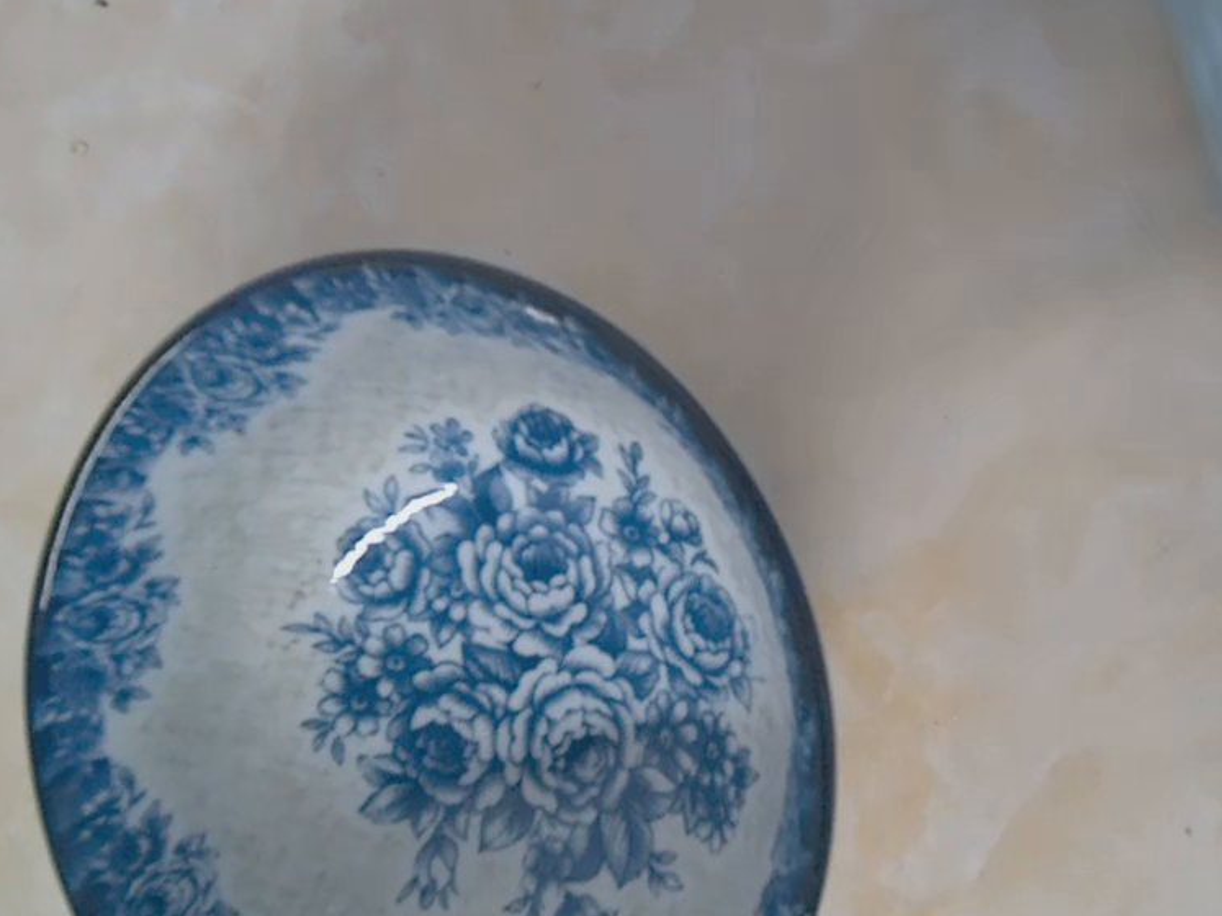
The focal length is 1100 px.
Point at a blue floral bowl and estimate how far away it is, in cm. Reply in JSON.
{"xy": [432, 694], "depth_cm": 18.3}
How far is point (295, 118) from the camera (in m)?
0.202
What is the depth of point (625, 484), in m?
0.174
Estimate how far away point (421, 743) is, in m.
0.182
